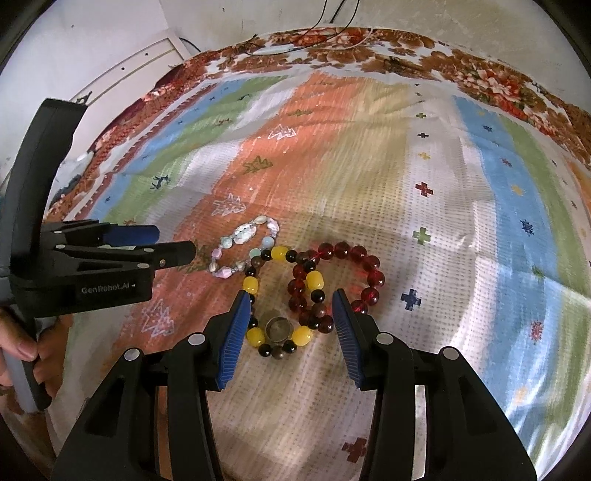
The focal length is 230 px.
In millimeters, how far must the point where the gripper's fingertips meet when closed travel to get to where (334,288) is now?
49

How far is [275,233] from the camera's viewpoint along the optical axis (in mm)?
201

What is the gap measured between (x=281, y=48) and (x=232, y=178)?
682mm

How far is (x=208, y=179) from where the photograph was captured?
265mm

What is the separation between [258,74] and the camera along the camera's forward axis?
48.8 centimetres

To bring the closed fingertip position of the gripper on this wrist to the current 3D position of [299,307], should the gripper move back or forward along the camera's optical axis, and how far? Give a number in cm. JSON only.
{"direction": "forward", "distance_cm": 3.1}

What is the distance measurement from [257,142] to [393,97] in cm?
26.1

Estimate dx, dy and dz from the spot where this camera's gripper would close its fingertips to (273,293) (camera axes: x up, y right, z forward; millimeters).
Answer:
(-3, -18, 45)

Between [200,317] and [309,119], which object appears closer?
[200,317]

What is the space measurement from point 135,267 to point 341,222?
6.33 inches

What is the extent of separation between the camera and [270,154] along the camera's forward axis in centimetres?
26.9

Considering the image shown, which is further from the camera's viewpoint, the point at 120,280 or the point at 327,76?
the point at 327,76

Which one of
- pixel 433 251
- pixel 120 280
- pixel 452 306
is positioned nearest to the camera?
pixel 120 280

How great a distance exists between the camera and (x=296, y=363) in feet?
0.466

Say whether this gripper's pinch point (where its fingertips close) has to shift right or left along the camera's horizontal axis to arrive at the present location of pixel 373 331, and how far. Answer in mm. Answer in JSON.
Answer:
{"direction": "right", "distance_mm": 31}

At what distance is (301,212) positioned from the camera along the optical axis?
8.25 inches

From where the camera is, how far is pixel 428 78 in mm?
367

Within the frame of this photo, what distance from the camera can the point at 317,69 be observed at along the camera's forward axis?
17.25 inches

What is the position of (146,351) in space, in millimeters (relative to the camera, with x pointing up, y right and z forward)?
(-98, -134, 156)

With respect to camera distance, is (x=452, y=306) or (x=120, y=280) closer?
(x=120, y=280)

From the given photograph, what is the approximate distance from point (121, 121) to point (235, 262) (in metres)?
0.797

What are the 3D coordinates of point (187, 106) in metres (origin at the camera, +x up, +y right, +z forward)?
(0.348, -0.276, 0.460)

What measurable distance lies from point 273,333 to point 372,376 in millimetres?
103

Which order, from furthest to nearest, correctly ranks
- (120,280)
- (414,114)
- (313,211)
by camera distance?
(414,114)
(313,211)
(120,280)

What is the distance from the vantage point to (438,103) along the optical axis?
29.8cm

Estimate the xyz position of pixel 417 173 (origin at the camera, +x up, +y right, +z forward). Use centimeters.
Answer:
(7.4, 13.1, 21.0)

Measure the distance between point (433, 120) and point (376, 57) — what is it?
0.374 meters
